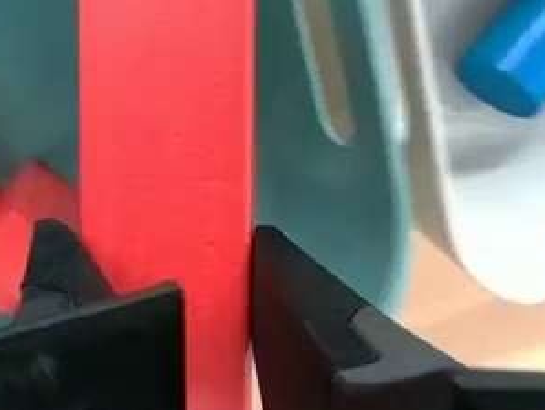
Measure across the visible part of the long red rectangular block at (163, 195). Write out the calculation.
True size ≈ 2.6 cm
Edge pixels: (81, 195), (251, 195)
Size in pixels = 251 - 81 = 170 px
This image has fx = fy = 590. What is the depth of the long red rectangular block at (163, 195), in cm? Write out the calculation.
Distance = focal length · true size / size in pixels = 590 · 2.6 / 170 = 9.0 cm
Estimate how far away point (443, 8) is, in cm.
19.7
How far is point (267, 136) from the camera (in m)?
0.182
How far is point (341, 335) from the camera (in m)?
0.067
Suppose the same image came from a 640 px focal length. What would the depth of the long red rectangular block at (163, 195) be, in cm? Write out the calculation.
Distance = focal length · true size / size in pixels = 640 · 2.6 / 170 = 9.8 cm
